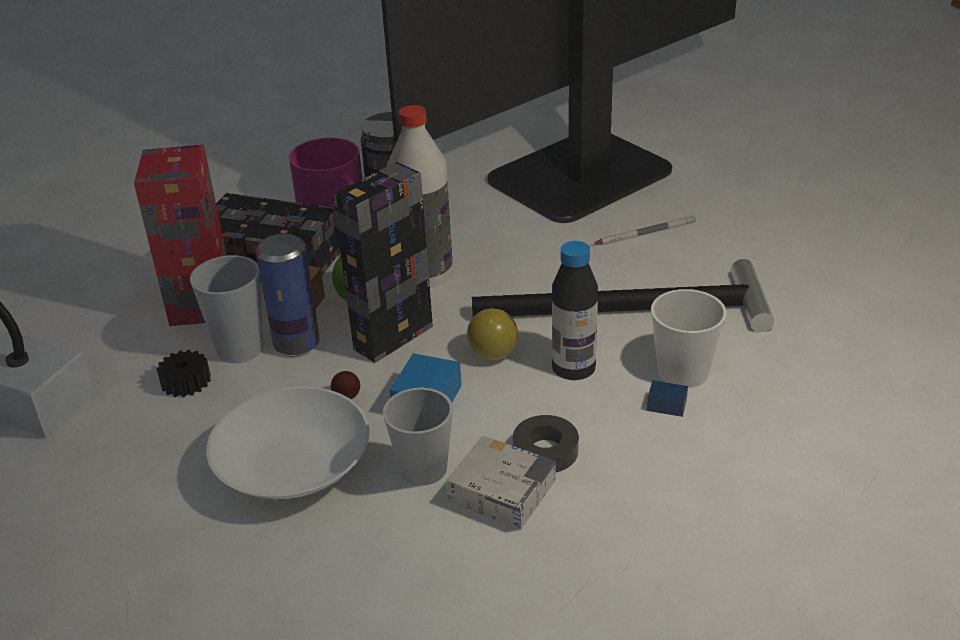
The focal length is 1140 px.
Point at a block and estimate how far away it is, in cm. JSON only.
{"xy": [667, 398], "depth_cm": 116.5}
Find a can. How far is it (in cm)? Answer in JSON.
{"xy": [288, 294], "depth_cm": 122.3}
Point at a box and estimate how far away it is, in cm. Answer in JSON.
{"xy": [178, 223], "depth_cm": 125.4}
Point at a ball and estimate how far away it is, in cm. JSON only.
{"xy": [492, 334], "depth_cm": 122.1}
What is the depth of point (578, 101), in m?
1.477
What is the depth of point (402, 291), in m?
1.247
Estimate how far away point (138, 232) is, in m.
1.507
